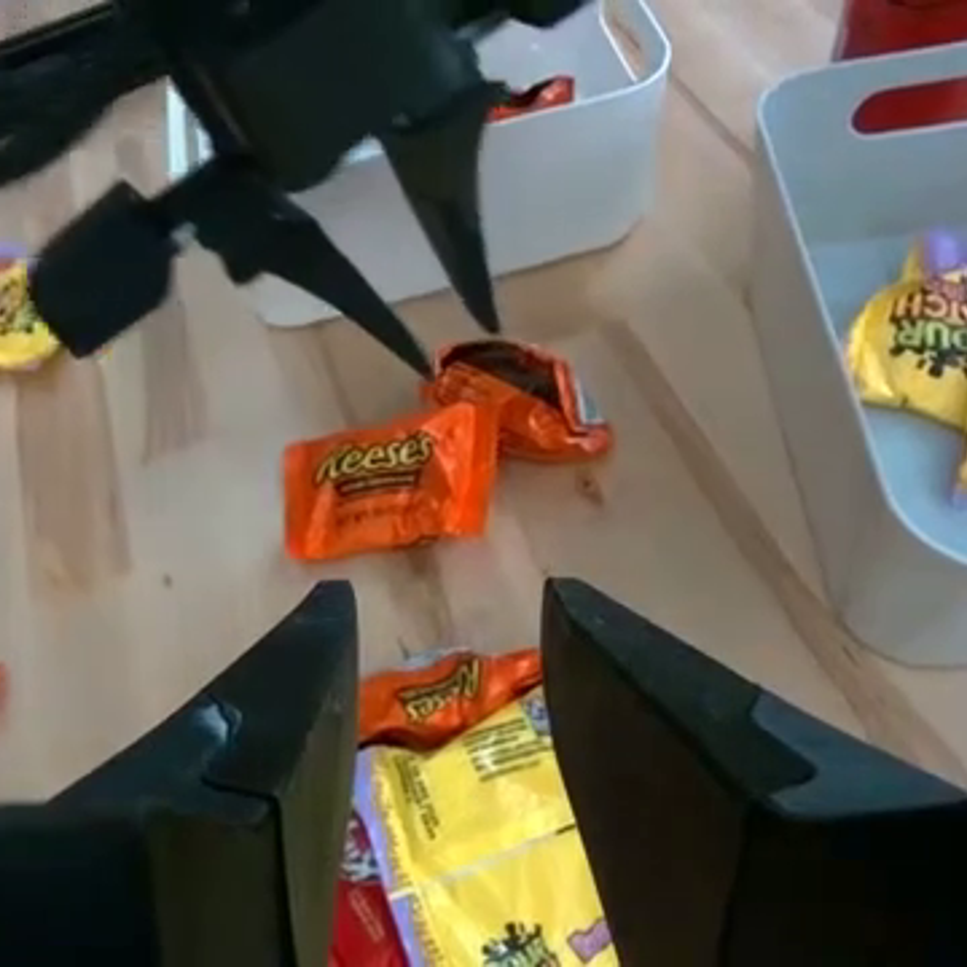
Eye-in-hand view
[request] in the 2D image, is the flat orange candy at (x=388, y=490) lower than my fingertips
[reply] No.
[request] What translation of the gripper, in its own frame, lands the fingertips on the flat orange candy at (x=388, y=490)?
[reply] Left 0.4 inches, down 2.3 inches and forward 7.8 inches.
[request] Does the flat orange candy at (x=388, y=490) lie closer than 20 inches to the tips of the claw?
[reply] Yes.
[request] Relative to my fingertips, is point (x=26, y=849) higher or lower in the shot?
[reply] Lower.
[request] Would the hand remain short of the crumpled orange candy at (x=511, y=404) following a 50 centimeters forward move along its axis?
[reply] No.
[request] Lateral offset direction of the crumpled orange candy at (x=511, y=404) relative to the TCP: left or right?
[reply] Right.
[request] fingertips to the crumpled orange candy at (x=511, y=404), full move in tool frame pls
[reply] Right 1.4 inches, down 1.3 inches and forward 8.6 inches.
